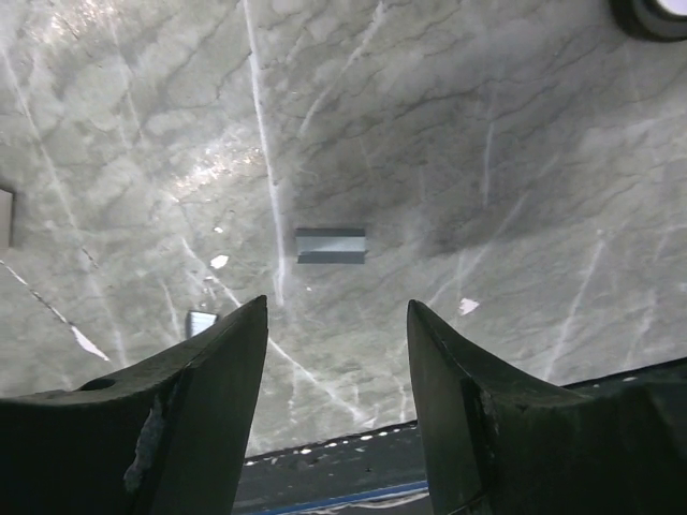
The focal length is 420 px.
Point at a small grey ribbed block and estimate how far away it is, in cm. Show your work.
Location: (320, 246)
Opposite edges: (296, 246), (365, 246)
Size in the image = 365 - 296 = 69 px
Real size ≈ 2.7 cm
Distance = focal length · real size / size in the image = 420 · 2.7 / 69 = 16.4 cm
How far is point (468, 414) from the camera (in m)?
0.064
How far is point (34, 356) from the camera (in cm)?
20.6
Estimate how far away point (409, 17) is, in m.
0.120
